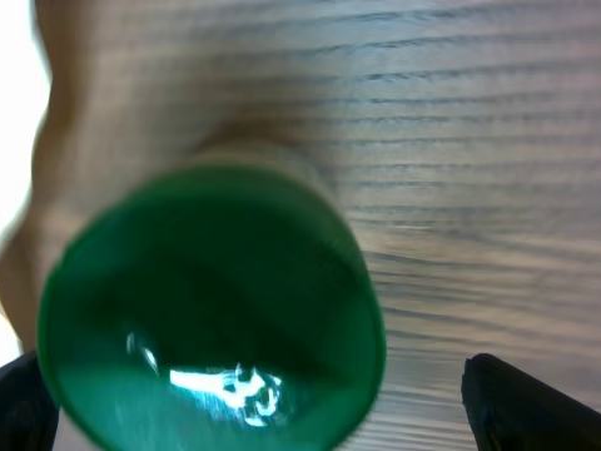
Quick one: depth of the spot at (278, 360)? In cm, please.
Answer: Approx. 7.4 cm
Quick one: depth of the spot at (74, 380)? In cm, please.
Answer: Approx. 7.3 cm
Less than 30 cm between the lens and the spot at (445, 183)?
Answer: Yes
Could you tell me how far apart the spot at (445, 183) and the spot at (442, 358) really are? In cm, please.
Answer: Approx. 7.5 cm
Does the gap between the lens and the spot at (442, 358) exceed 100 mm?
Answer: Yes
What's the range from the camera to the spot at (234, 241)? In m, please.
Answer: Approx. 0.070 m
